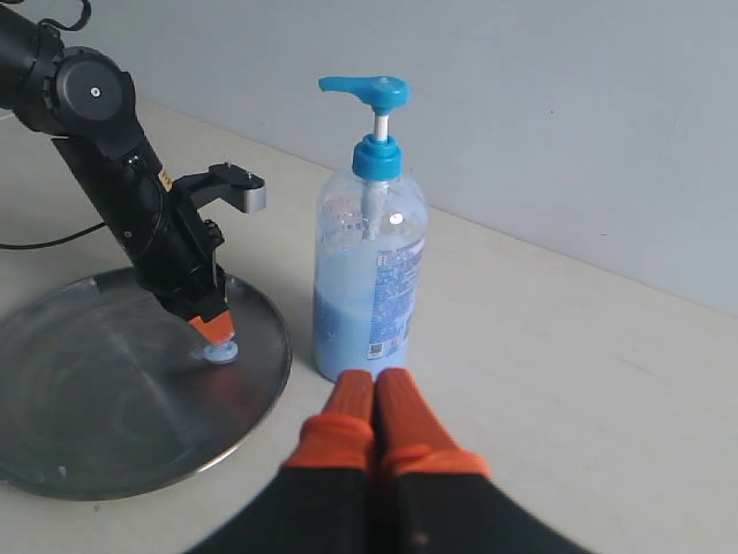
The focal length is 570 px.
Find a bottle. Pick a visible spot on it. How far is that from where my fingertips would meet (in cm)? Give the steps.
Where the fingertips would meet: pixel (374, 413), depth ≈ 12.0 cm
Bottle: pixel (373, 208), depth ≈ 40.9 cm
Ahead = object depth - fingertip depth = 40.9 - 12.0 = 28.9 cm
Right of the fingertips ≈ 0.3 cm
Down from the fingertips ≈ -6.7 cm
Total distance = sqrt(ahead^2 + right^2 + down^2) = sqrt(28.9^2 + 0.3^2 + (-6.7)^2) = 29.7 cm
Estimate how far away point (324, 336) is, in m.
0.481
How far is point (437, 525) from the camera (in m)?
0.066
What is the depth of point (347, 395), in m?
0.103
